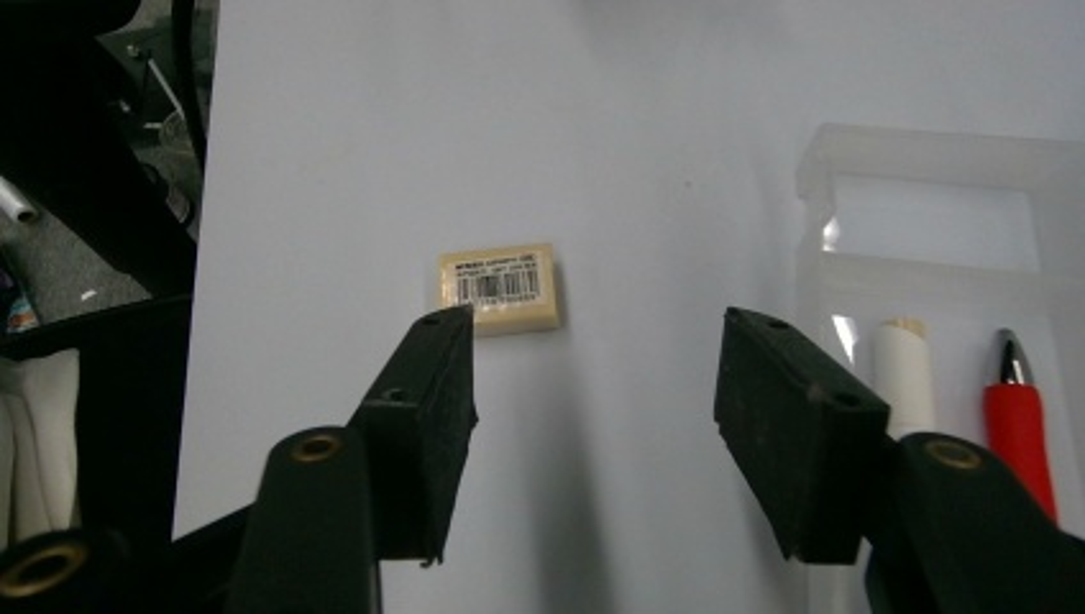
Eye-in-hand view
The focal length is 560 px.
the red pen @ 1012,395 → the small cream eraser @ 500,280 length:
13.2cm
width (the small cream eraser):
3.2cm
